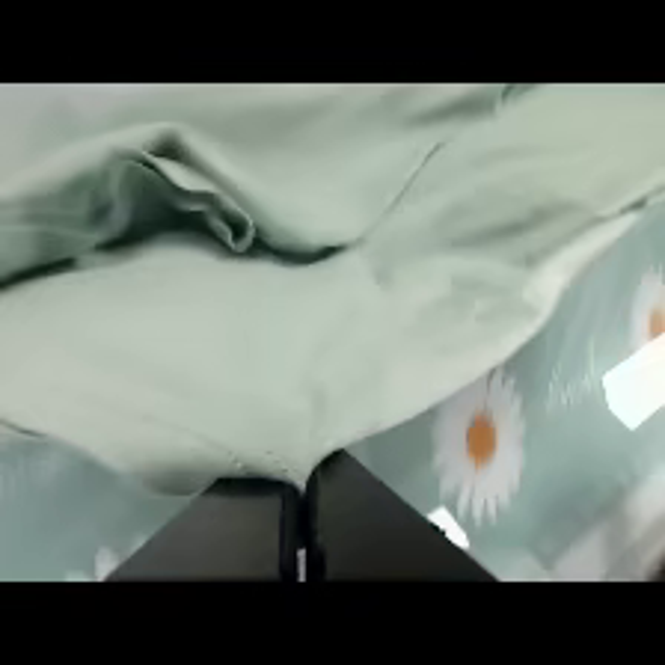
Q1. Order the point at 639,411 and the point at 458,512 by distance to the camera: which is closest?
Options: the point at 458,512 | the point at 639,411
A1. the point at 458,512

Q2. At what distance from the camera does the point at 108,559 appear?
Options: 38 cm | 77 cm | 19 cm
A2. 38 cm

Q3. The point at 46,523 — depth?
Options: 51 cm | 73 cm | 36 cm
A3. 36 cm

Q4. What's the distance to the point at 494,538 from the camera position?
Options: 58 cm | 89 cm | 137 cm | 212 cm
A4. 58 cm

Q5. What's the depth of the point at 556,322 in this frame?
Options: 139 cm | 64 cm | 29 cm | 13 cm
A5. 64 cm

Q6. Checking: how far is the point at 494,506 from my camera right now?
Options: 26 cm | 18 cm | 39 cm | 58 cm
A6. 58 cm

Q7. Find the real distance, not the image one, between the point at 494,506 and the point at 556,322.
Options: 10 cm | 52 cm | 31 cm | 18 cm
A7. 18 cm

